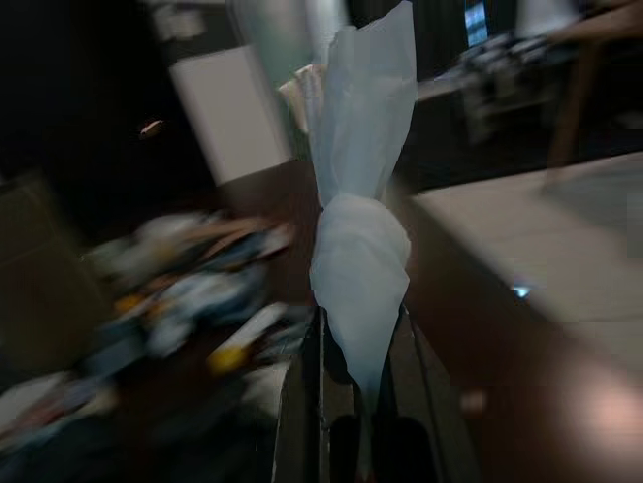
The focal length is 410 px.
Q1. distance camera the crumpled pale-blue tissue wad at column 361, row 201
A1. 0.096 metres.

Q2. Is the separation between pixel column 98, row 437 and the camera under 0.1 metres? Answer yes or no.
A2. No.

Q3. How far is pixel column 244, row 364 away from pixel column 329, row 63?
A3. 0.274 metres.

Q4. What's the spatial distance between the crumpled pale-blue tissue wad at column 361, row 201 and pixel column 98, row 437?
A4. 0.314 metres.

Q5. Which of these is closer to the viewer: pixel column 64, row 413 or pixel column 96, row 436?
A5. Pixel column 96, row 436.

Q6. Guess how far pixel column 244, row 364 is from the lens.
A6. 0.331 metres.

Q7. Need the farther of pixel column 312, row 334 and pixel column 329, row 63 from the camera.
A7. Pixel column 329, row 63.

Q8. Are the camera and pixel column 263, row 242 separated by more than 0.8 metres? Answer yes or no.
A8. No.

